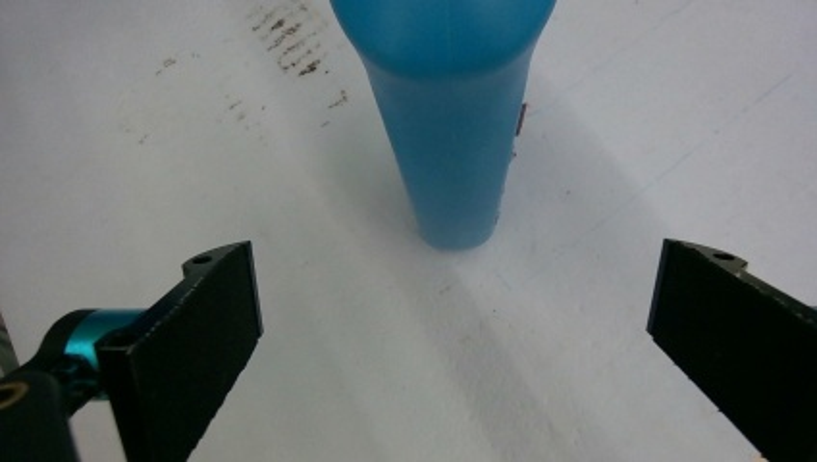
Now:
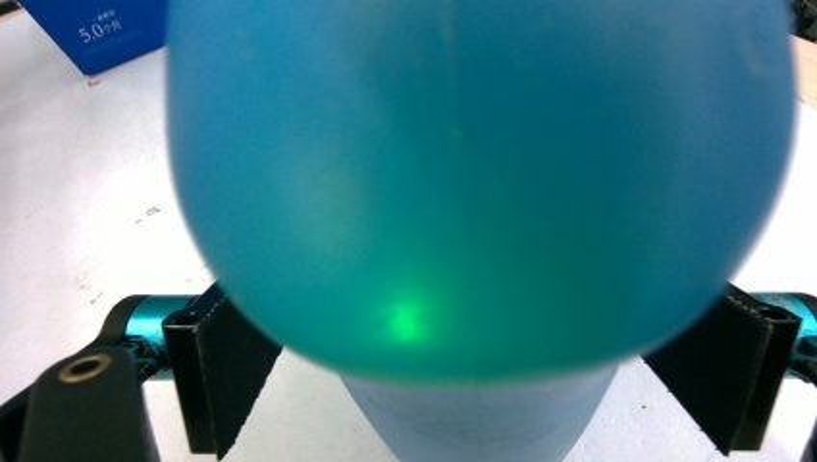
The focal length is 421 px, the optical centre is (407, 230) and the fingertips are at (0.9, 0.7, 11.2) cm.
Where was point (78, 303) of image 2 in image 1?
[128, 144]
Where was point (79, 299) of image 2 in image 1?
[129, 141]
